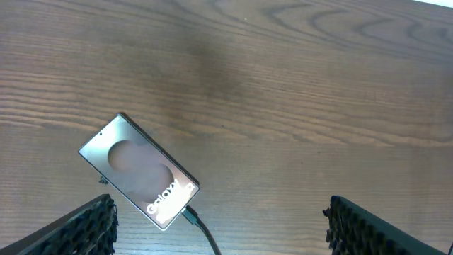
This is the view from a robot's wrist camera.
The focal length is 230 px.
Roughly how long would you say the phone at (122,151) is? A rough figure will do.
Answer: 164 mm.
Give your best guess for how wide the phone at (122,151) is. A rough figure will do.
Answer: 81 mm.
